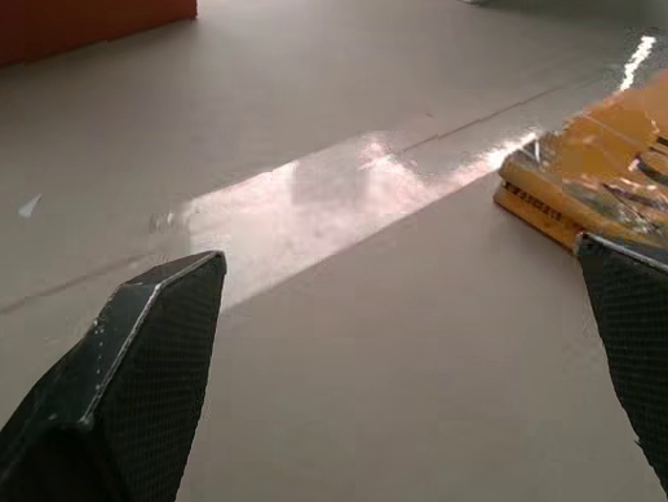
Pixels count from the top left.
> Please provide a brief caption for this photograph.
Gripper above a sunlit surface
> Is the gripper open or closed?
Open
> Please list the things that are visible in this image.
Two dark gripper fingers, a shiny yellow-orange item, a reddish-brown object, a small pale scrap, a pale surface
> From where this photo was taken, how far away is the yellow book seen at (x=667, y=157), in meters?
It's 0.213 m away.
